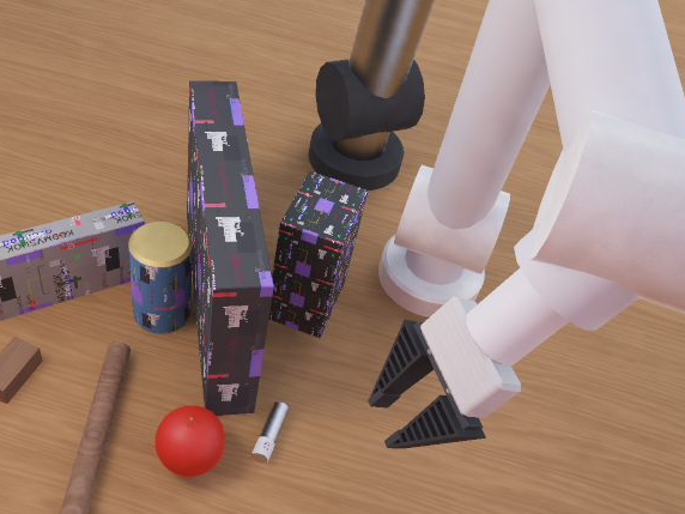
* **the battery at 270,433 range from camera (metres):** 0.760
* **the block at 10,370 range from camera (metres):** 0.747
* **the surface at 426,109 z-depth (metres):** 1.225
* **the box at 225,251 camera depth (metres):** 0.659
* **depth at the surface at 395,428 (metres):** 0.811
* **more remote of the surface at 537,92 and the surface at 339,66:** surface at 339,66
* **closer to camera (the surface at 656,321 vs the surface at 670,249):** surface at 670,249
